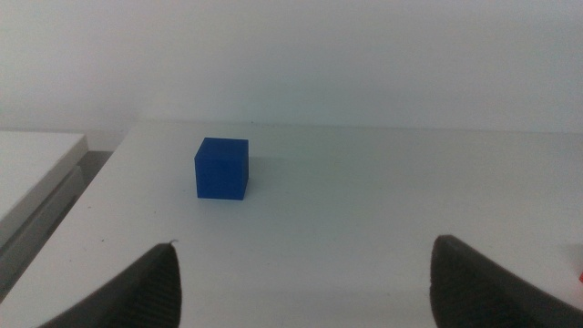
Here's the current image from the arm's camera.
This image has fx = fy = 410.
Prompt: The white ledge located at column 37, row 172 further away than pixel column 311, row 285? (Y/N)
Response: Y

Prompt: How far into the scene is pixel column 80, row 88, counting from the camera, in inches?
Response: 24.0 inches or so.

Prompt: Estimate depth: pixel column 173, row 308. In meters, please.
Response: About 0.111 meters.

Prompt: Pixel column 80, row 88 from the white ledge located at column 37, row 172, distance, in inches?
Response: roughly 6.9 inches

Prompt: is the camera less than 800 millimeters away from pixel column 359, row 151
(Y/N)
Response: Y

